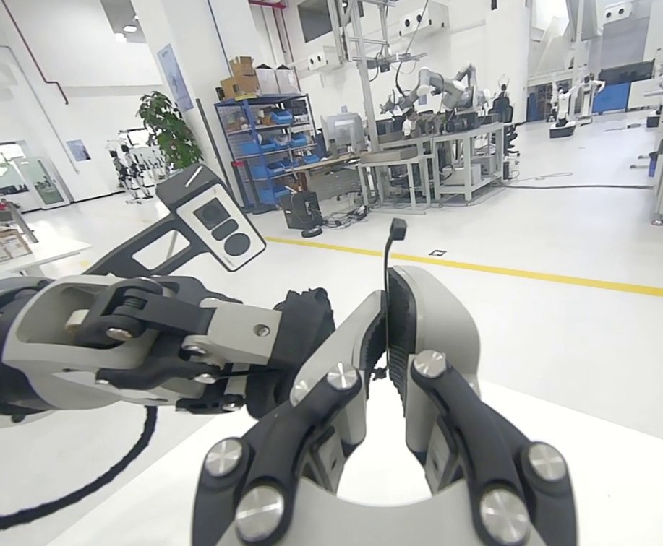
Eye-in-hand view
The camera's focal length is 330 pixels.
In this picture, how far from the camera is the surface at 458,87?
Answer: 133.2 inches
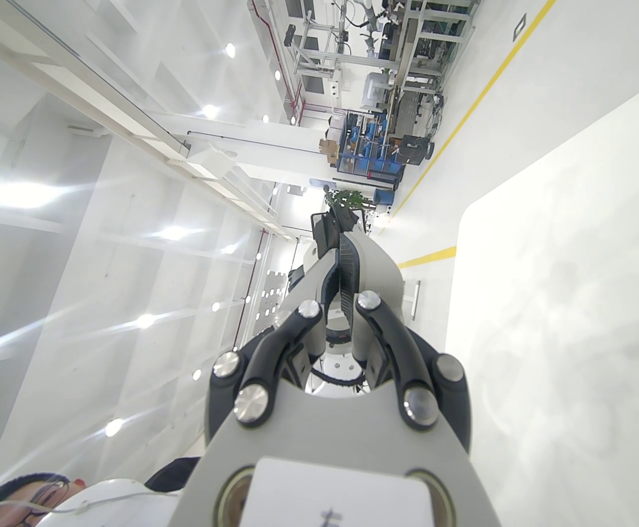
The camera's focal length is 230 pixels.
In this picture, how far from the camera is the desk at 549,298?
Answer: 11.8 inches
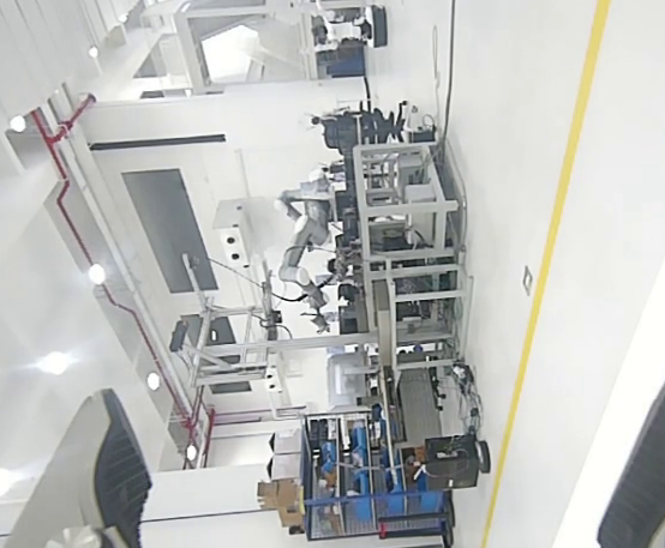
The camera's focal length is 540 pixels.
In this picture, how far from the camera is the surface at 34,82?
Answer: 213.2 inches
